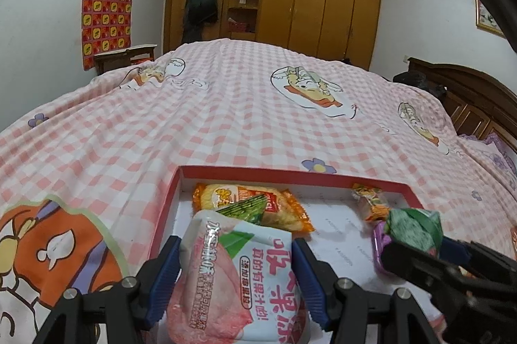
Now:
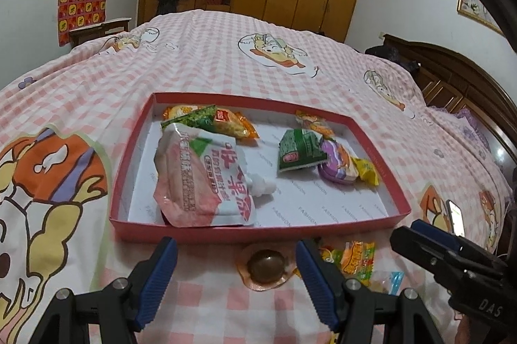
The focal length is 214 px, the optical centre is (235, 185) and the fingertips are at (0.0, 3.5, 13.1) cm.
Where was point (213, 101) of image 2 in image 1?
[256, 178]
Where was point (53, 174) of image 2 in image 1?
[59, 275]
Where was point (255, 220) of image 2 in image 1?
out of view
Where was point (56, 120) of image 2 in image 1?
[61, 187]
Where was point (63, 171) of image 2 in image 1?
[71, 269]
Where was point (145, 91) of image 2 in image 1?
[169, 154]
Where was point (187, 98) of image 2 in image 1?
[222, 173]
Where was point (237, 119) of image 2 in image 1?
[287, 205]
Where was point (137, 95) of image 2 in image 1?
[160, 162]
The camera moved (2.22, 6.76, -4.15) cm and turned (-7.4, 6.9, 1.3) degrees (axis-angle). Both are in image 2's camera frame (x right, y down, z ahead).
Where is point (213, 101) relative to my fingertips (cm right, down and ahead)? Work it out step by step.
Match in image 1: (256, 178)
Lens distortion: too large to triangulate
Depth by eye ≈ 24.3 cm
Right of the camera ≈ -2.6 cm
Down from the camera ≈ -10.1 cm
From the fingertips = (right, down, depth) − fingertips = (-2.6, -10.1, 24.3) − (0.0, 3.5, 13.1) = (-2.6, -13.6, 11.2) cm
Would closing now pinch that exact spot? no
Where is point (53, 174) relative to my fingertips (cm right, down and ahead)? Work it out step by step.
Match in image 1: (59, 275)
Lens distortion: too large to triangulate
Depth by eye ≈ 14.8 cm
Right of the camera ≈ -17.3 cm
Down from the camera ≈ -1.0 cm
From the fingertips = (right, down, depth) − fingertips = (-17.3, -1.0, 14.8) − (0.0, 3.5, 13.1) = (-17.3, -4.5, 1.7) cm
Would closing now pinch that exact spot? no
